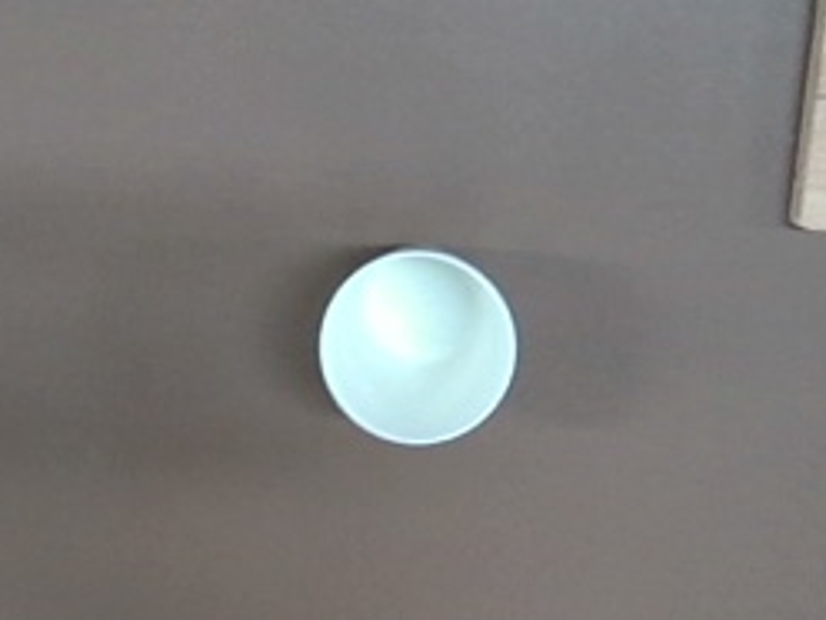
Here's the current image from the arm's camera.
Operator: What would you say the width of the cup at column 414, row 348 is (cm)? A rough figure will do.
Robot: roughly 8 centimeters
